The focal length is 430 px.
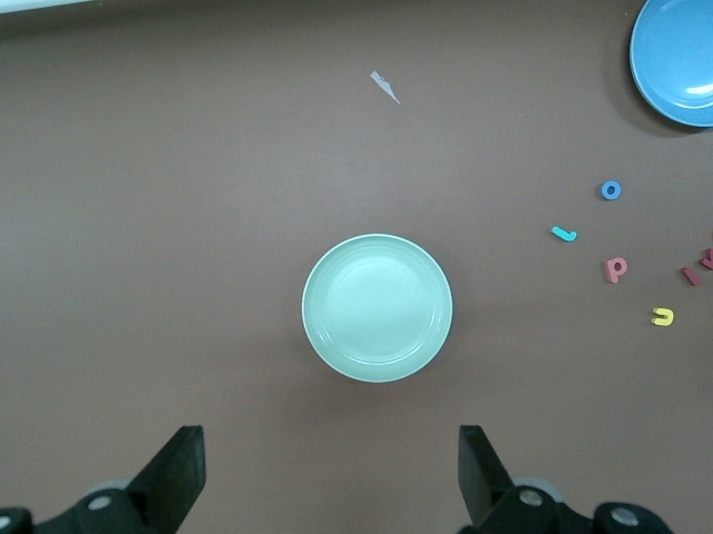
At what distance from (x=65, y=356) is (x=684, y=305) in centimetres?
86.6

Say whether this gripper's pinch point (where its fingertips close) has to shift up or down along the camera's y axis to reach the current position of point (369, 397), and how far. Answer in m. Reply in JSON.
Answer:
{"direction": "down", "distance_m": 0.114}

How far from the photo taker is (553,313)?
0.590 m

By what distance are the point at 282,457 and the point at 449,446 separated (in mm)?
238

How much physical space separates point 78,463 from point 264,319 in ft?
1.141

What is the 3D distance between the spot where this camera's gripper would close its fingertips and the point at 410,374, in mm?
450

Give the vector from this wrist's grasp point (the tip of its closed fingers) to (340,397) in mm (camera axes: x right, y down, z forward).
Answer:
(-17, 114, 441)

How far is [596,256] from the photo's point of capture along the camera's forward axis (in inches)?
22.95

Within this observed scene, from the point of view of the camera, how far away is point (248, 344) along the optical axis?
0.601m

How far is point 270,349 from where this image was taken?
0.601 meters

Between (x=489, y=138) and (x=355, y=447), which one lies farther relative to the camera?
(x=355, y=447)

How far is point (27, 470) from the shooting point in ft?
2.038

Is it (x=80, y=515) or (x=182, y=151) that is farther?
(x=182, y=151)

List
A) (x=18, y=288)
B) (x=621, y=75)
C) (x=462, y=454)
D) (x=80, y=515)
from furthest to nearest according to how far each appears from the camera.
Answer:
(x=18, y=288) → (x=621, y=75) → (x=462, y=454) → (x=80, y=515)

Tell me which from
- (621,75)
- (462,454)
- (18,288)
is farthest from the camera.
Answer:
(18,288)

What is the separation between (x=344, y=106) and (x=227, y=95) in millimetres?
157

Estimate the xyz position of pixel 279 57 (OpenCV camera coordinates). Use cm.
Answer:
(-10.7, -28.4, 56.7)

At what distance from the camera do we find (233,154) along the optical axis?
57.9 centimetres

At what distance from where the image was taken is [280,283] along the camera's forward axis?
593mm

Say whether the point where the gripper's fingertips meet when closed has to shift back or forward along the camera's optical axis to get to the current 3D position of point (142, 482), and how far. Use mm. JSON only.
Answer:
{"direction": "back", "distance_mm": 49}

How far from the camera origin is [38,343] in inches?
23.84

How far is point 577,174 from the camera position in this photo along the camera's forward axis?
0.574 metres

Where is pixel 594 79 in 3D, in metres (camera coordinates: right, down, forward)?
(0.309, -0.254, 0.563)

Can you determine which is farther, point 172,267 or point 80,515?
point 172,267

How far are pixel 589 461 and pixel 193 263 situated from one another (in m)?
0.622

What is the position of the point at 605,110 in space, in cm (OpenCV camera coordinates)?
(32.5, -21.4, 56.7)

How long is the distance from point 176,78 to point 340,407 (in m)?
0.501
